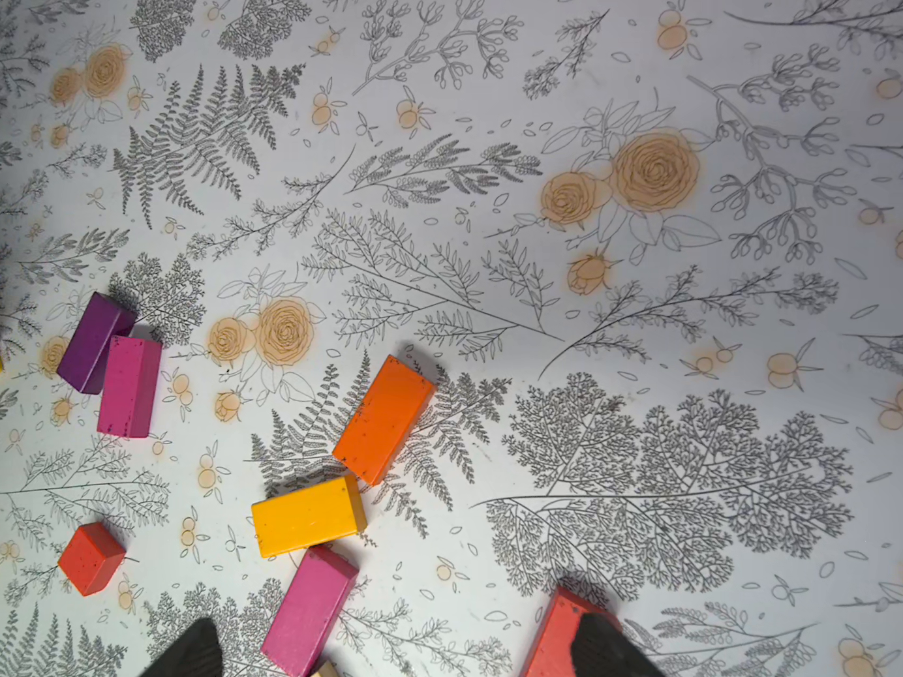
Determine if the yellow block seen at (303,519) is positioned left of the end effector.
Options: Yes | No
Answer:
Yes
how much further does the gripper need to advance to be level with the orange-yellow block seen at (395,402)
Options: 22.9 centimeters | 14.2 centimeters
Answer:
14.2 centimeters
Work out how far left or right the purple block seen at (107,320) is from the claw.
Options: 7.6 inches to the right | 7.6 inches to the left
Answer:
7.6 inches to the left
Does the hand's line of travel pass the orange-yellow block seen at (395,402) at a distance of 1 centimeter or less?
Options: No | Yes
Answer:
No
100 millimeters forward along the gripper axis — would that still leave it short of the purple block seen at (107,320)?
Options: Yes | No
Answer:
Yes
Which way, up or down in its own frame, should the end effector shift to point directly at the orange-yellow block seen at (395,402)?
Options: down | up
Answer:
down
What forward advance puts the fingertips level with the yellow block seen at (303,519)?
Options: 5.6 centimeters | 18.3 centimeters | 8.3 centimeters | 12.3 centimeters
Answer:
12.3 centimeters
